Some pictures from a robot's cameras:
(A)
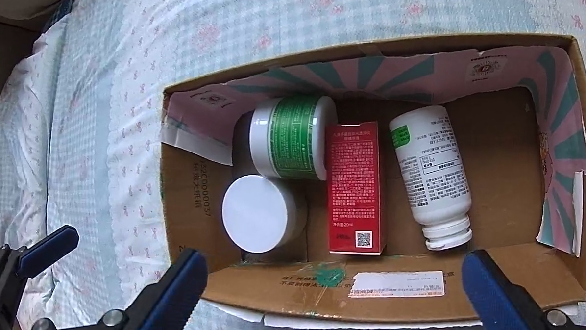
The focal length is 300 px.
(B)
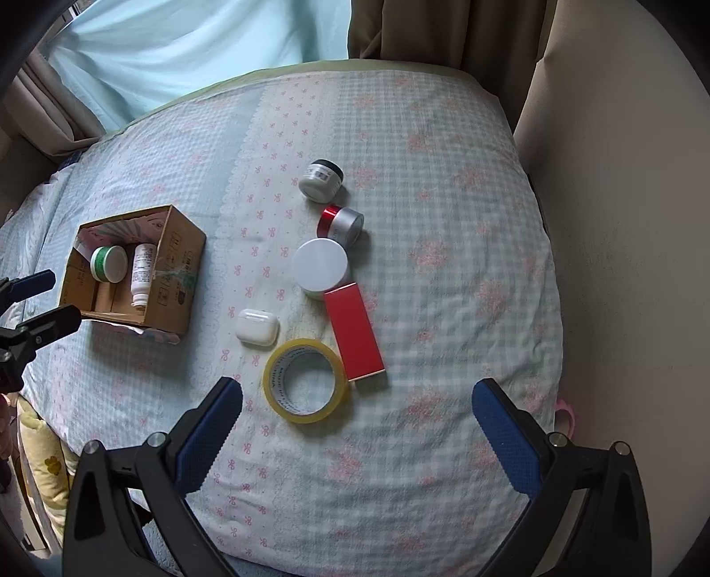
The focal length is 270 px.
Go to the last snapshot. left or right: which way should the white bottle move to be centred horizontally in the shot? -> right
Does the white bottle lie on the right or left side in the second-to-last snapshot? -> right
